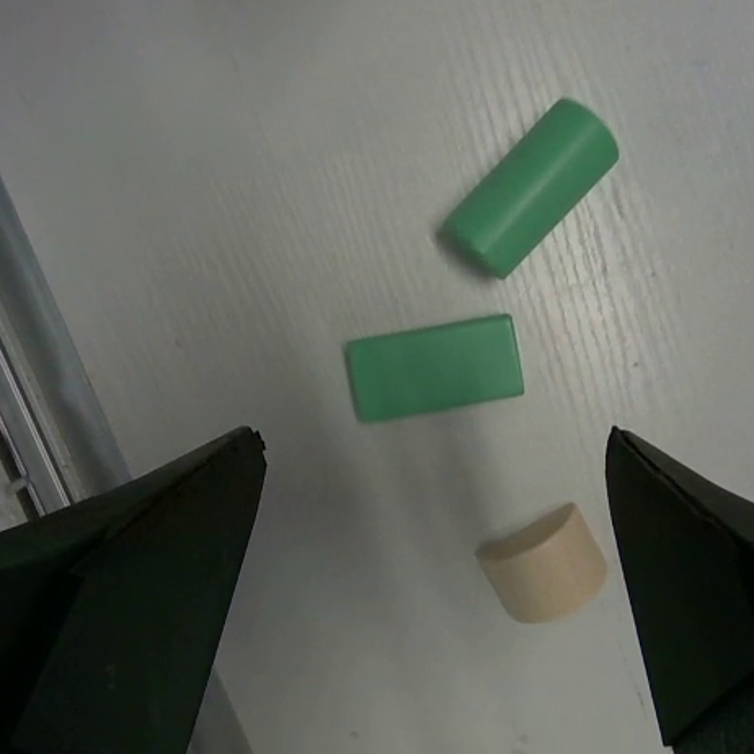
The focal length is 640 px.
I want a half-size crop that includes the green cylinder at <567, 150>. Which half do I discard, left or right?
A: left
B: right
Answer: A: left
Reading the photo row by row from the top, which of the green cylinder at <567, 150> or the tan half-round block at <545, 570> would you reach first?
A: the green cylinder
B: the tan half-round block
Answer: A: the green cylinder
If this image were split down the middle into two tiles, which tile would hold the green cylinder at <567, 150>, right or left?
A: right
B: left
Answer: A: right
